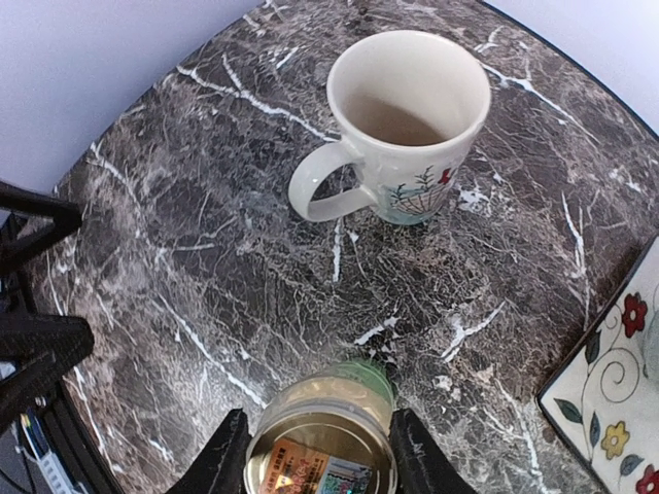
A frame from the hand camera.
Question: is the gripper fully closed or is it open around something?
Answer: Open around something

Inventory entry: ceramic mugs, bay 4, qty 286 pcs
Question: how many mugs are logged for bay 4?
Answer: 286 pcs

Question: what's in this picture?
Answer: A white mug with a printed design sits on a dark marbled round table, with a metal-lidded container between black gripper fingers and a floral-patterned item at the right edge.

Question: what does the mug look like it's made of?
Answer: It looks like glazed ceramic.

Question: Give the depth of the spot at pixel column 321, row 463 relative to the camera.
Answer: Approximately 77 millimeters.

